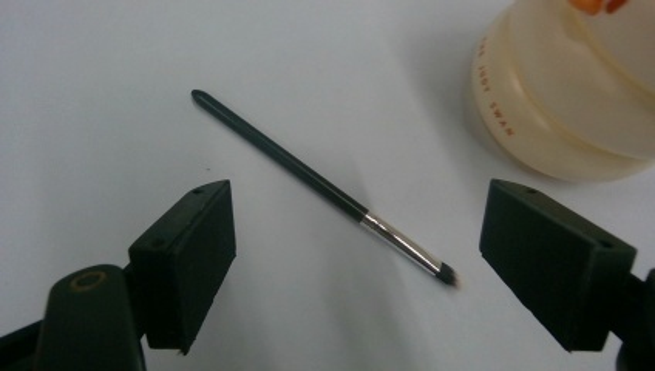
The thin makeup brush at column 325, row 189 is at a depth of 15.6 cm.
The z-distance from the camera to the cream cup at column 570, row 99 is 12.5 cm.
The spot at column 584, row 104 has a depth from the camera of 12.2 cm.
